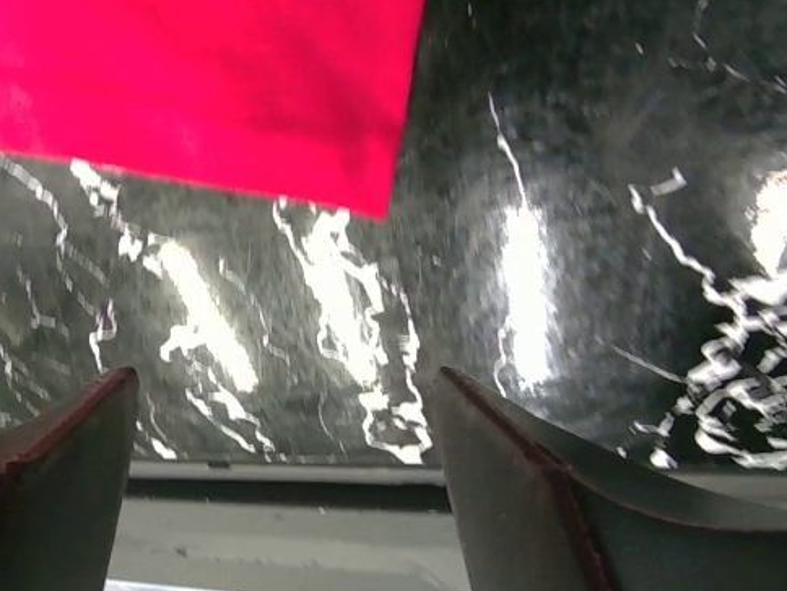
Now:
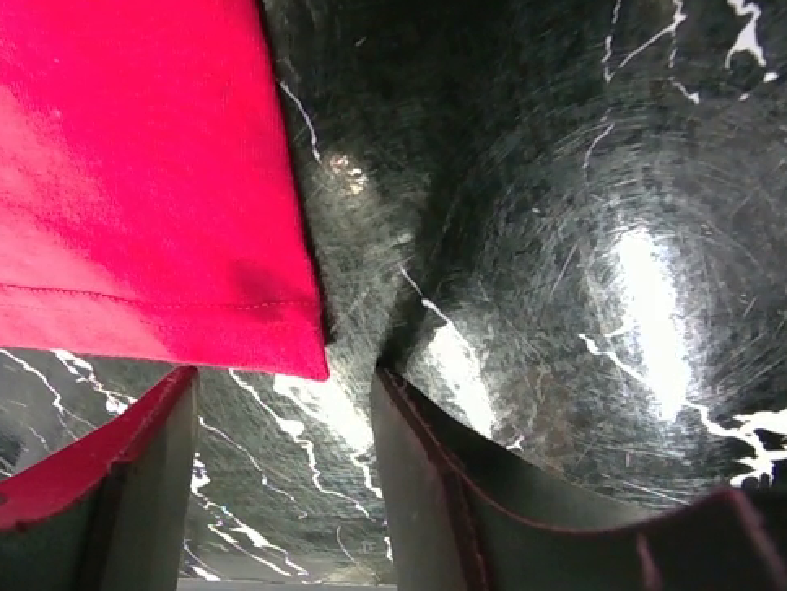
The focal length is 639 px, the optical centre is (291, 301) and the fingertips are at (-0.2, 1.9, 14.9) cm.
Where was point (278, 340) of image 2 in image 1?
[347, 170]
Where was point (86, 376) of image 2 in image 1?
[107, 209]
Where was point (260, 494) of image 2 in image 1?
[256, 355]
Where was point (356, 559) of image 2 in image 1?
[331, 432]
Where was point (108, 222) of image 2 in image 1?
[206, 13]
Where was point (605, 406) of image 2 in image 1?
[626, 266]
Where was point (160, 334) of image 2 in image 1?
[218, 155]
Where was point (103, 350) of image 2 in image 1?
[143, 171]
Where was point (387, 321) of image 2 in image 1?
[455, 161]
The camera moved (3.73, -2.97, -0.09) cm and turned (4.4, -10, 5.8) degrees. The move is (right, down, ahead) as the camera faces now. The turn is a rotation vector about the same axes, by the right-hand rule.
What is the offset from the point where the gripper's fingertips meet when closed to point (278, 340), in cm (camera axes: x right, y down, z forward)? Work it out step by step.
Same point in image 1: (347, 170)
Lens distortion: small
Without the rotation = (347, 170) rotated by (-4.4, 10, -5.8) degrees = (449, 207)
Disparity in x = 449 − 278 = 171 px
Pixels from centre = 449 − 291 = 158 px
Depth = (focal length × move right − pixels from centre × move ahead) / disparity = (639 × 3.73 − 158 × (-0.09)) / 171 = (2383.47 − (-14.22)) / 171 = 2397.69 / 171 = 14.0 cm
Right of the camera = (x − centre x) × depth / focal length = (278 − 291) × 14.0 / 639 = -0.3 cm
Down from the camera = (y − centre y) × depth / focal length = (340 − 301) × 14.0 / 639 = 0.9 cm
From the fingertips = (right, down, depth) − fingertips = (-0.3, 0.9, 14.0) − (-0.2, 1.9, 14.9) = (-0.1, -1.0, -0.9) cm
Between the fingers? maybe
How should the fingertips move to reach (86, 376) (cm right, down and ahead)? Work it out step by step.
Same point in image 1: (107, 209)
Lens distortion: small
Without the rotation = (107, 209) rotated by (-4.4, 10, -5.8) degrees = (218, 274)
Disparity in x = 218 − 86 = 132 px
Pixels from centre = 218 − 291 = -73 px
Depth = (focal length × move right − pixels from centre × move ahead) / disparity = (639 × 3.73 − (-73) × (-0.09)) / 132 = (2383.47 − 6.57) / 132 = 2376.9 / 132 = 18.0 cm
Right of the camera = (x − centre x) × depth / focal length = (86 − 291) × 18.0 / 639 = -5.8 cm
Down from the camera = (y − centre y) × depth / focal length = (376 − 301) × 18.0 / 639 = 2.1 cm
From the fingertips = (right, down, depth) − fingertips = (-5.8, 2.1, 18.0) − (-0.2, 1.9, 14.9) = (-5.6, 0.2, 3.1) cm
Between the fingers? no
